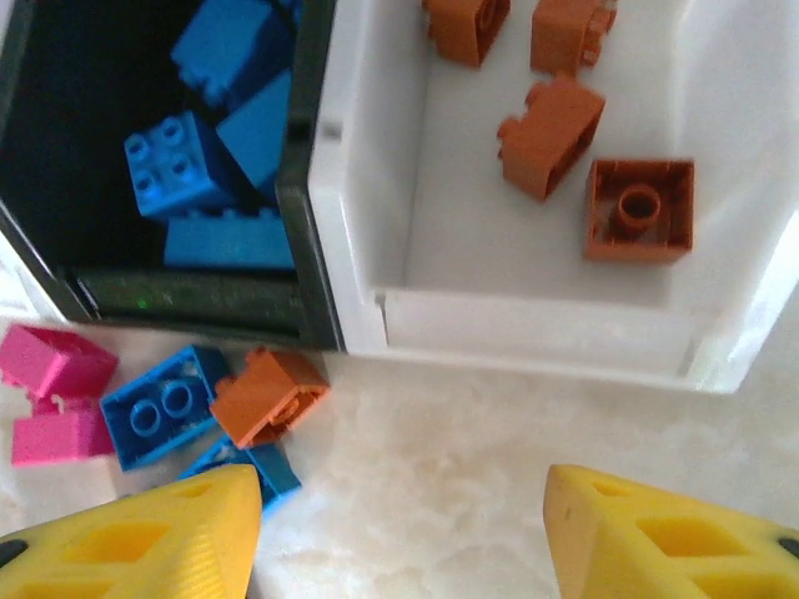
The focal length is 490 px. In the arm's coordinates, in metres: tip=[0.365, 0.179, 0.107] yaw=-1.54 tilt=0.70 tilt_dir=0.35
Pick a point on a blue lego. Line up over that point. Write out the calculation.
Blue lego: pixel (159, 411)
Spot straight below the gripper: (465, 449)
Offset right in the picture ≈ -0.118 m
Offset up in the picture ≈ 0.014 m
Picture right, in the arm's axes = (cos(yaw), sin(yaw)) = (cos(-1.54), sin(-1.54)) = (0.031, -1.000)
Picture up, in the arm's axes = (-sin(yaw), cos(yaw)) = (1.000, 0.031)
Move = offset right * picture right + offset up * picture up = -0.118 * (0.031, -1.000) + 0.014 * (1.000, 0.031) = (0.010, 0.118) m
New position = tip + move = (0.365, 0.179) + (0.010, 0.118) = (0.375, 0.297) m
Length of the move = sqrt(0.010^2 + 0.118^2) = 0.118 m
Lined up before the move (within 0.02 m)? 0.118 >= 0.02, so no
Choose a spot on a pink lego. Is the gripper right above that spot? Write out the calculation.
Pink lego: pixel (43, 361)
Spot straight below the gripper: (465, 449)
Offset right in the picture ≈ -0.166 m
Offset up in the picture ≈ 0.034 m
Picture right, in the arm's axes = (cos(yaw), sin(yaw)) = (cos(-1.54), sin(-1.54)) = (0.031, -1.000)
Picture up, in the arm's axes = (-sin(yaw), cos(yaw)) = (1.000, 0.031)
Move = offset right * picture right + offset up * picture up = -0.166 * (0.031, -1.000) + 0.034 * (1.000, 0.031) = (0.029, 0.167) m
New position = tip + move = (0.365, 0.179) + (0.029, 0.167) = (0.394, 0.346) m
Length of the move = sqrt(0.029^2 + 0.167^2) = 0.169 m
Lined up (within 0.02 m)? 0.169 >= 0.02, so no
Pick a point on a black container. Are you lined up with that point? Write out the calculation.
Black container: pixel (88, 69)
Spot straight below the gripper: (465, 449)
Offset right in the picture ≈ -0.132 m
Offset up in the picture ≈ 0.142 m
Picture right, in the arm's axes = (cos(yaw), sin(yaw)) = (cos(-1.54), sin(-1.54)) = (0.031, -1.000)
Picture up, in the arm's axes = (-sin(yaw), cos(yaw)) = (1.000, 0.031)
Move = offset right * picture right + offset up * picture up = -0.132 * (0.031, -1.000) + 0.142 * (1.000, 0.031) = (0.138, 0.136) m
New position = tip + move = (0.365, 0.179) + (0.138, 0.136) = (0.503, 0.315) m
Length of the move = sqrt(0.138^2 + 0.136^2) = 0.194 m
Lined up (within 0.02 m)? 0.194 >= 0.02, so no
